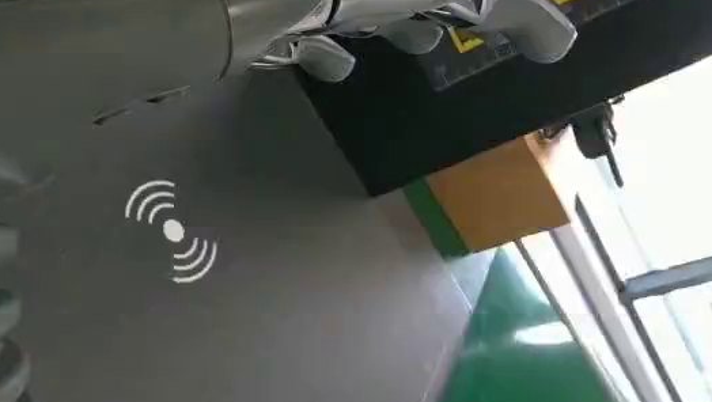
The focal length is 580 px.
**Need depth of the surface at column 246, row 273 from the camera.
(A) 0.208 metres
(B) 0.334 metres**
B

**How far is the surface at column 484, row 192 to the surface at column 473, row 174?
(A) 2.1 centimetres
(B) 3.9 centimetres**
A

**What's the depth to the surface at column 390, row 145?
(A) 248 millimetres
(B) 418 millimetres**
B

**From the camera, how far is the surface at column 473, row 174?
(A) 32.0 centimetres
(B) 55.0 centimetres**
B

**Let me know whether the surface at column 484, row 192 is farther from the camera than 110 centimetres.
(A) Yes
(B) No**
B

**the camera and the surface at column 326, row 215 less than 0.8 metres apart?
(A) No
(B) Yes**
B

